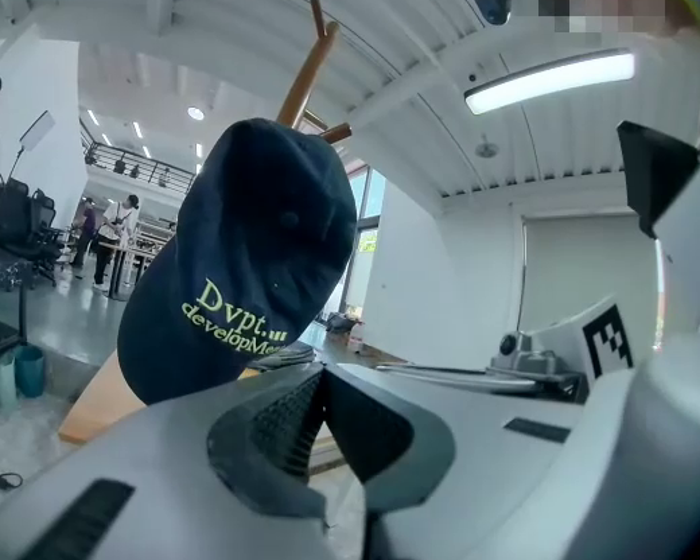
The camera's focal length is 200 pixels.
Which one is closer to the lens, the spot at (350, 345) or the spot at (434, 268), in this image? The spot at (434, 268), it seems.
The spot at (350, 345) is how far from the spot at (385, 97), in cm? I get 401cm.
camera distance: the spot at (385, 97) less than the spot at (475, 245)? Yes.
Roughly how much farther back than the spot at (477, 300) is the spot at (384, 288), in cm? 120cm farther.
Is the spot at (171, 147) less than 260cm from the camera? No.
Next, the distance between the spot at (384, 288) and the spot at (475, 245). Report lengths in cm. About 172cm.
